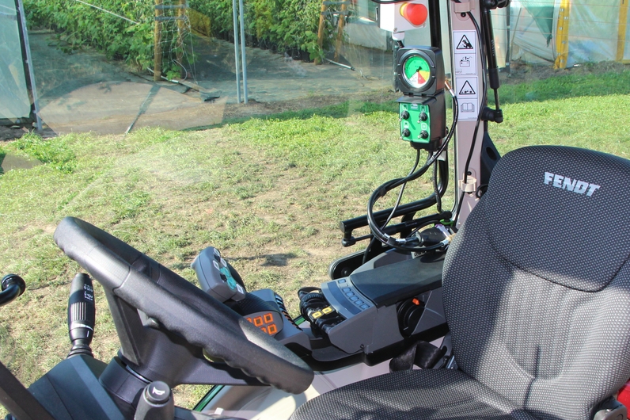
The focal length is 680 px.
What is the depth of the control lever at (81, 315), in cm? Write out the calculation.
Opposite edges: (81, 273), (81, 353)
True size: about 16.0 cm
Size in the image = 353 - 273 = 80 px
Distance from the camera = focal length * true size / size in the image = 680 * 16.0 / 80 = 136.0 cm
